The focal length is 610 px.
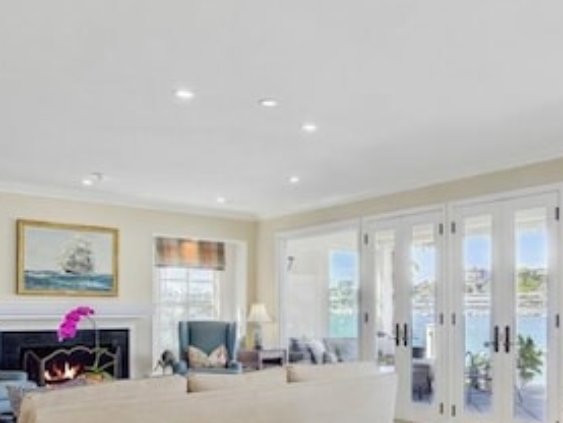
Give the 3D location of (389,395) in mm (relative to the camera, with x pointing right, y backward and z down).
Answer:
(739, -4025, 1265)

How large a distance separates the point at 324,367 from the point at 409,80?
72.9 inches

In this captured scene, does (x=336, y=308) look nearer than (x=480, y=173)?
No

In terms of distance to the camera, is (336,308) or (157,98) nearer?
(157,98)

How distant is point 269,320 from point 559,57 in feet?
18.1

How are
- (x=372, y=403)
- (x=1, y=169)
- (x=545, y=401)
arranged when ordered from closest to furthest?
(x=372, y=403), (x=545, y=401), (x=1, y=169)

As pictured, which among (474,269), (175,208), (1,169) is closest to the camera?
(474,269)

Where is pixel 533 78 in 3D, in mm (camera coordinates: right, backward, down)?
(1461, -3466, -769)

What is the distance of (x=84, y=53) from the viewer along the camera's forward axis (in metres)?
3.60

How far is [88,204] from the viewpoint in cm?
768

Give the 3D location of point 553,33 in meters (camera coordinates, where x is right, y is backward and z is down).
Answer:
(1.32, -2.90, -0.86)

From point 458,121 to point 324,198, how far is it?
3115mm

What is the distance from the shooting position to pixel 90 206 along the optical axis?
7.68 m

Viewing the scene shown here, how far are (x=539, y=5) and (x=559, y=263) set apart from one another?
8.80 ft

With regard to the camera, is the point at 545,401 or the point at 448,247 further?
the point at 448,247

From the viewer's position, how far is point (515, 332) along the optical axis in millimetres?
5042

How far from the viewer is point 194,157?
5.76 meters

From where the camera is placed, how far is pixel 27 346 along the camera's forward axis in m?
7.10

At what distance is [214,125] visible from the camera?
4.75 metres

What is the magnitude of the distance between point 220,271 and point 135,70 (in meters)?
5.14

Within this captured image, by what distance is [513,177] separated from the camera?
5249 mm

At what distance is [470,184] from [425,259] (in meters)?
0.90

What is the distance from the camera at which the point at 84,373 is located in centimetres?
537
